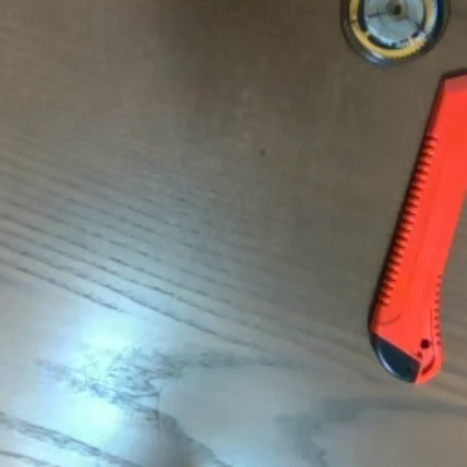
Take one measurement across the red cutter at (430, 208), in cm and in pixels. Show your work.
Physical span ≈ 14.5 cm
Edges: (399, 378), (455, 76)
Span in pixels = √((455 − 399)² + (378 − 76)²) = 307 px
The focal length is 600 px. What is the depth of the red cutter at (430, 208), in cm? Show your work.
Distance = focal length × physical span / span in pixels = 600 × 14.5 / 307 = 28.3 cm
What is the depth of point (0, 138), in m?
0.274
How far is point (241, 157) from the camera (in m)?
0.282
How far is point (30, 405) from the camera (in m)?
0.294
